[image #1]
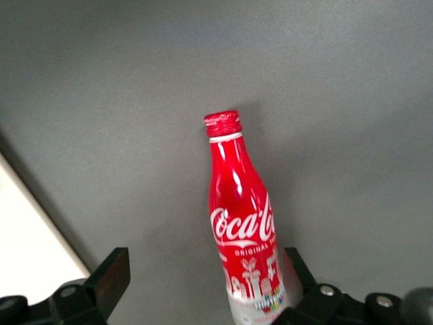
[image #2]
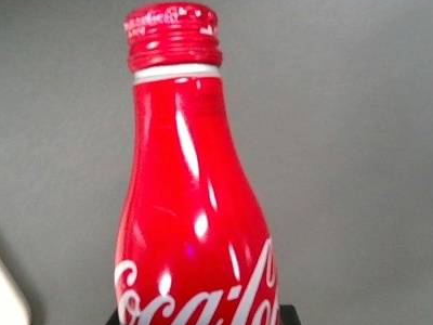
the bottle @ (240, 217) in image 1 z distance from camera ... 19 cm.
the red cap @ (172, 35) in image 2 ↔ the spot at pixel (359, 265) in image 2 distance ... 27 cm.
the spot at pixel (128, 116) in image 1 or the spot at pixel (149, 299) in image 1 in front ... The spot at pixel (128, 116) in image 1.
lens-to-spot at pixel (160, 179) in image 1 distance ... 24 cm.
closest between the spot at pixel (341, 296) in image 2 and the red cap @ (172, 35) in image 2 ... The red cap @ (172, 35) in image 2.
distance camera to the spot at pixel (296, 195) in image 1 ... 24 cm.
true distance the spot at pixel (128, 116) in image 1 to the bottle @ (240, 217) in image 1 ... 13 cm.
